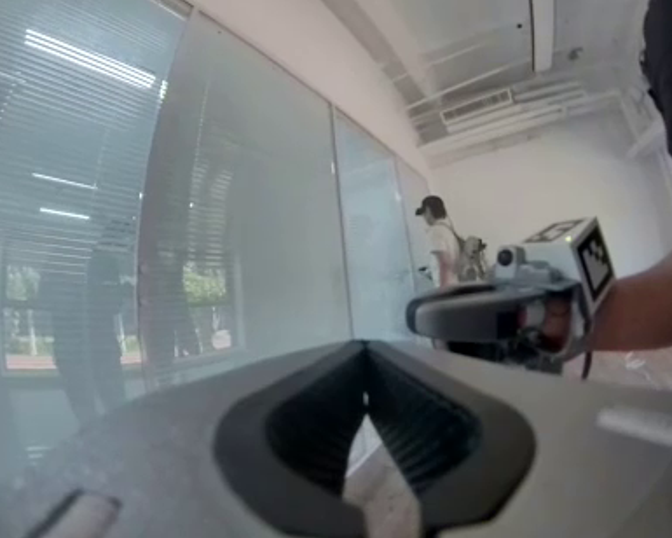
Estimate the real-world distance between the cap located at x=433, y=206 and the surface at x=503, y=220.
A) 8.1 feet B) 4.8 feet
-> B
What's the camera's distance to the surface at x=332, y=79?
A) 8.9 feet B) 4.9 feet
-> B
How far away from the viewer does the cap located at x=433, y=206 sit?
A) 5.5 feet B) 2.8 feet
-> A
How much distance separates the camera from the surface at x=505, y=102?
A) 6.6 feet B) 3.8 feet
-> A
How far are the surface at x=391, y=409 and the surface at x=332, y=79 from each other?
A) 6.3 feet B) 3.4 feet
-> A
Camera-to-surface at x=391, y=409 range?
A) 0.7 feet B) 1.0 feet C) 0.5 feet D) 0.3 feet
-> D
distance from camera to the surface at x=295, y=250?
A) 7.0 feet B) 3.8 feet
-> B
